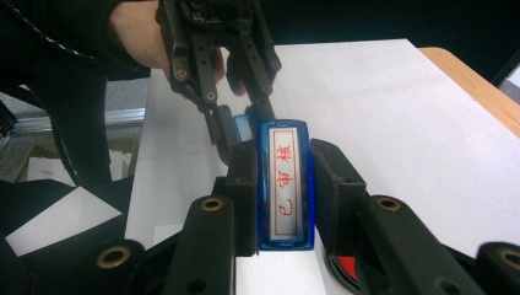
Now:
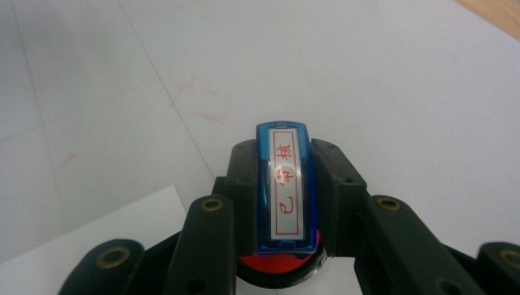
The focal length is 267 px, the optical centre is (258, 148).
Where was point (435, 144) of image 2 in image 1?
hidden
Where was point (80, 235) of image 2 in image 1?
hidden
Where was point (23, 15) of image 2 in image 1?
[223, 82]
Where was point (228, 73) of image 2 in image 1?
[346, 153]
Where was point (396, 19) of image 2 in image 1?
[476, 149]
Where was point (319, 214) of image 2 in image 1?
on the gripper
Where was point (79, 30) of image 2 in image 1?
hidden
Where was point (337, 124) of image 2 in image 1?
[417, 209]
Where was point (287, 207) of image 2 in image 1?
moved
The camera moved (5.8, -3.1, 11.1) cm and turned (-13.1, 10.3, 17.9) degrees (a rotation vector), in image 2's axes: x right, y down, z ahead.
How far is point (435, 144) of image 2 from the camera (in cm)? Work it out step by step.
Same point in image 1: hidden, so can't triangulate
Depth ≈ 18.8 cm
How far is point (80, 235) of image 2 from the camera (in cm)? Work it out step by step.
Same point in image 1: hidden, so can't triangulate
Depth ≈ 15.7 cm
